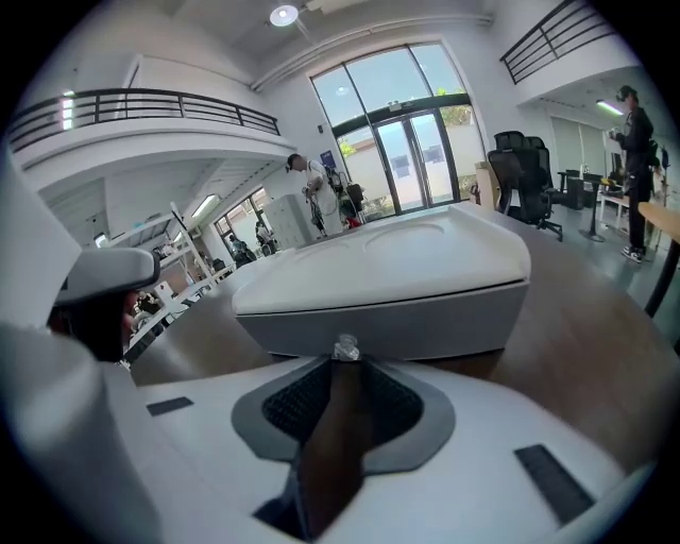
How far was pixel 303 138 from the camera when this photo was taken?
3468 mm

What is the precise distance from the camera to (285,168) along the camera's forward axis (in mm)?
3933

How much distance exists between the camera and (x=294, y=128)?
331.9 centimetres
